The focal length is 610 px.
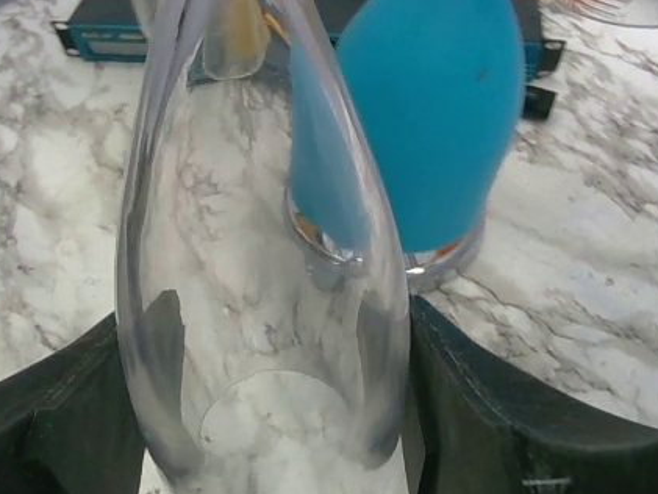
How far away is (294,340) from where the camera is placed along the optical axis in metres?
0.109

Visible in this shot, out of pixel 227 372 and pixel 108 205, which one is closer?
pixel 227 372

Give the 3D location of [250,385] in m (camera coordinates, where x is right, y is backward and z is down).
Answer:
(-0.014, -0.110, 0.025)

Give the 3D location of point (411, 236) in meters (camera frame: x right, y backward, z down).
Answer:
(0.033, -0.248, -0.004)

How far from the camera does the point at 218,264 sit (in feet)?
0.334

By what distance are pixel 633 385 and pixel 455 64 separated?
293 millimetres

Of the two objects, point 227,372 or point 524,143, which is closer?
point 227,372

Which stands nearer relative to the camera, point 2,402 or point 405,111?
point 2,402

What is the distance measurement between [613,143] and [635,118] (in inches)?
1.50

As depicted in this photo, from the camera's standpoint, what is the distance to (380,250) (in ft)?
0.370

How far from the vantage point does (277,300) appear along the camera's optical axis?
0.106 m

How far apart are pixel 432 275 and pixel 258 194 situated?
35.8cm

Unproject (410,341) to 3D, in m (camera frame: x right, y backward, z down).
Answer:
(0.016, -0.122, 0.019)

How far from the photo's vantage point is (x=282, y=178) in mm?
99

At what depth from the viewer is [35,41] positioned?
2.086ft

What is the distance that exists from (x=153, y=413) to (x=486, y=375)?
0.060m

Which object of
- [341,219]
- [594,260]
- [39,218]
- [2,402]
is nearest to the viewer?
[2,402]

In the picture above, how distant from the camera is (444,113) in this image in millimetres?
207

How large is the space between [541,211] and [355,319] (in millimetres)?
399

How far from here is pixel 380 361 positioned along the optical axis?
0.119 metres

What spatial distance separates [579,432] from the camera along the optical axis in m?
0.070

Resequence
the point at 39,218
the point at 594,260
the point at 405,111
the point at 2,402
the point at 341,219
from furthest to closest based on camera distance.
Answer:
the point at 39,218 > the point at 594,260 > the point at 405,111 > the point at 341,219 > the point at 2,402

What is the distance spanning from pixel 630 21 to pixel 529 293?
0.233 metres
